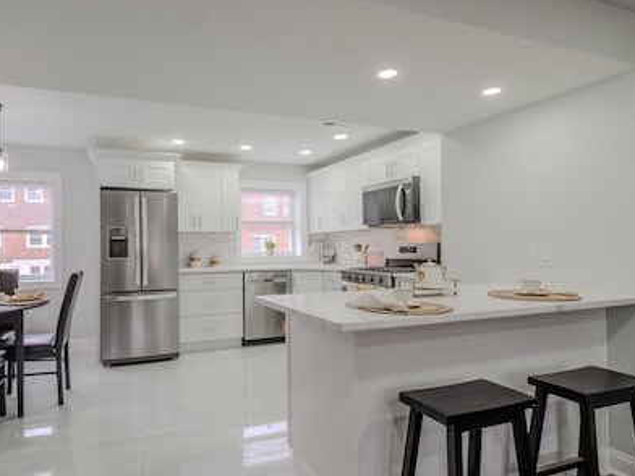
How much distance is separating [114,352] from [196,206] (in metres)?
2.00

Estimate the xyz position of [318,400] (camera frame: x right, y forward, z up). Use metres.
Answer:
(-0.01, 2.03, -0.78)

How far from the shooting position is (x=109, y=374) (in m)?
3.94

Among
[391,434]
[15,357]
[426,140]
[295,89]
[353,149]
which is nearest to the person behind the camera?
[391,434]

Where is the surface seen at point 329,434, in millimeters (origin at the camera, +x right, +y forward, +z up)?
(39, 1941, -894)

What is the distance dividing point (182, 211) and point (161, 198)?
23.0 inches

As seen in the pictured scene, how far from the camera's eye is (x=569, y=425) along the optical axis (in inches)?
95.6

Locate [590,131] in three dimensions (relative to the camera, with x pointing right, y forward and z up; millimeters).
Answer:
(1487, 2615, 593)

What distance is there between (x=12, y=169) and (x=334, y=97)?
3983 millimetres

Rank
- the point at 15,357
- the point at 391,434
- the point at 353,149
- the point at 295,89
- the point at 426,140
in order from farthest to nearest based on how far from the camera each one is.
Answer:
the point at 353,149 → the point at 426,140 → the point at 15,357 → the point at 295,89 → the point at 391,434

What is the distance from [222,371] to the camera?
4113mm

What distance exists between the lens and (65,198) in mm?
4644

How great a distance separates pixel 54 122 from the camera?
367cm

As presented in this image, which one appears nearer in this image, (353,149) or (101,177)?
(101,177)

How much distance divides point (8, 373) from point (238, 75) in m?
3.18

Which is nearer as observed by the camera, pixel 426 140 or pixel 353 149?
pixel 426 140

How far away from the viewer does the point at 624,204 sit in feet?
8.12

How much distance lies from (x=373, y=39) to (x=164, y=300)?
367 cm

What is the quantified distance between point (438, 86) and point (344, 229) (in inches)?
119

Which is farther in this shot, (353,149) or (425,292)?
(353,149)

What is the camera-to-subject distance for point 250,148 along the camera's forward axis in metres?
5.11

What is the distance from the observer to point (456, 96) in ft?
8.72

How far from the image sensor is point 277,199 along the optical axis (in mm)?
6228
